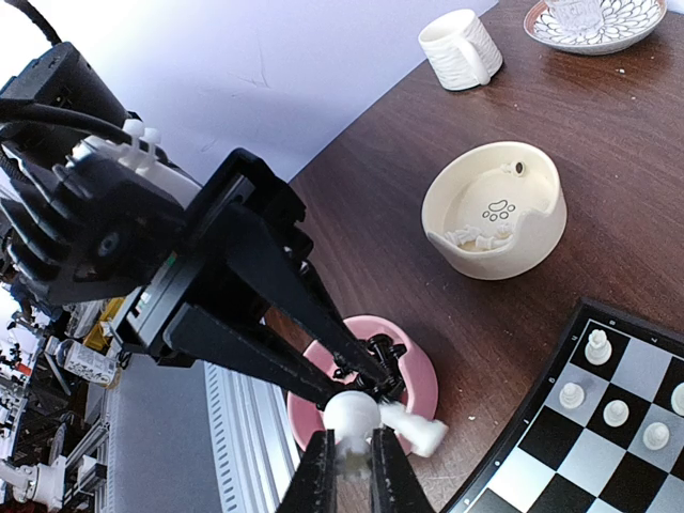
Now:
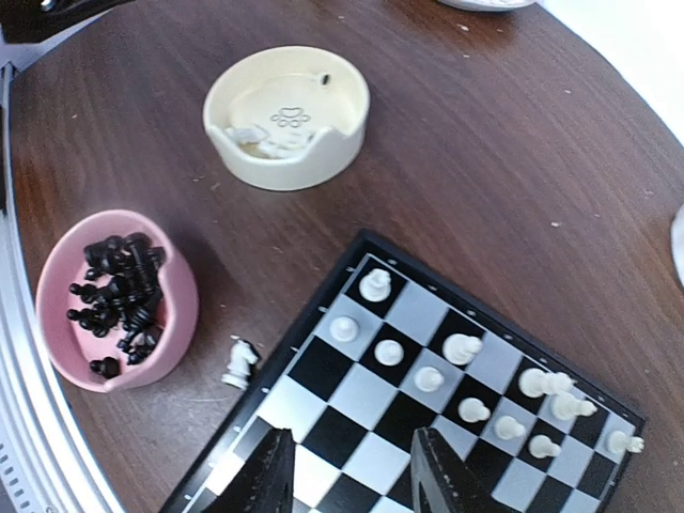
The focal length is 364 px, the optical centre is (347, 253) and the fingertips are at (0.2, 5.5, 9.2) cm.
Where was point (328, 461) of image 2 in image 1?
out of view
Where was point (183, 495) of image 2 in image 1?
out of view
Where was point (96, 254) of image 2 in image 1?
[343, 356]
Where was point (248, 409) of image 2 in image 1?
[480, 483]
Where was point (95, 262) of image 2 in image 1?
[342, 362]
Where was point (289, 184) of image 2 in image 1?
[510, 271]
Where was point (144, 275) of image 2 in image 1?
[387, 369]
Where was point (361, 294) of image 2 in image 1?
[587, 359]
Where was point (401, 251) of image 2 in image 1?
[619, 311]
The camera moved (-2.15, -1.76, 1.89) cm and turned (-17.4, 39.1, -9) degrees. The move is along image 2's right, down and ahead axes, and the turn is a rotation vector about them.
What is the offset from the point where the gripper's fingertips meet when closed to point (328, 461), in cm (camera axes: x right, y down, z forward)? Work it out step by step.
Same point in image 1: out of view, so can't triangulate
Depth ≈ 19.7 cm
Right of the camera ≈ -1.1 cm
Down from the camera ≈ 12.7 cm
Offset = (right, down, depth) - fingertips = (-1.1, 12.7, 19.7) - (0.2, 5.5, 9.2) = (-1.3, 7.2, 10.5) cm
If I closed now, would that point be between the fingertips? no
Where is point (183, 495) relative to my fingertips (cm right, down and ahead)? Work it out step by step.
Same point in image 1: out of view, so can't triangulate
Depth ≈ 18.5 cm
Right of the camera ≈ -10.8 cm
Down from the camera ≈ 15.9 cm
Offset = (right, down, depth) - fingertips = (-10.8, 15.9, 18.5) - (0.2, 5.5, 9.2) = (-11.0, 10.4, 9.3) cm
If I closed now, would that point be between the fingertips? no
